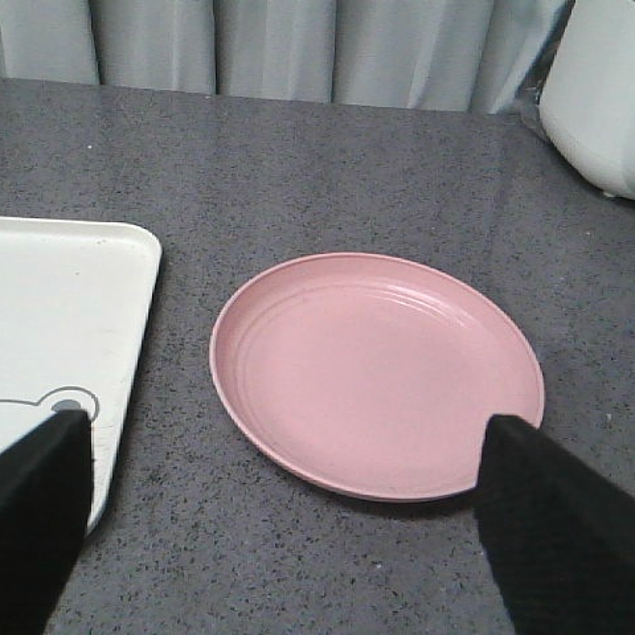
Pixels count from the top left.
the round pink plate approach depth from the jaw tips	0.266 m.
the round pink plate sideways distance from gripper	Right by 0.050 m.
